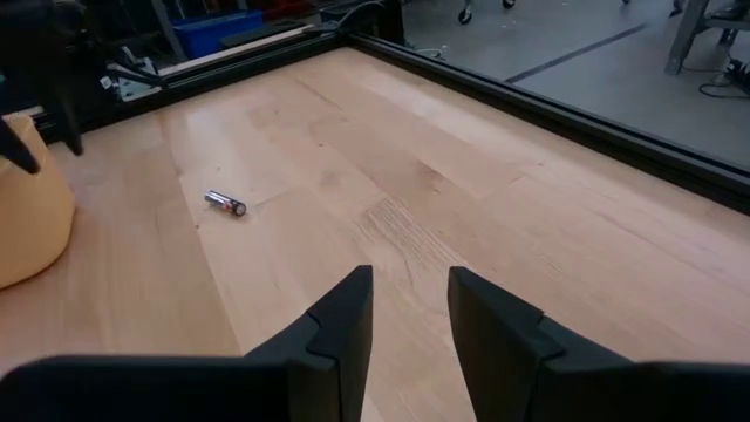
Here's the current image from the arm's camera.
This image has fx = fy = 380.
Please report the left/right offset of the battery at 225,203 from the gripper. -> 0.136 m left.
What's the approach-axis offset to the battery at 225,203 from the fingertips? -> Roughly 0.198 m.
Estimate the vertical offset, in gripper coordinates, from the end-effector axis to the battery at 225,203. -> 0.048 m down.
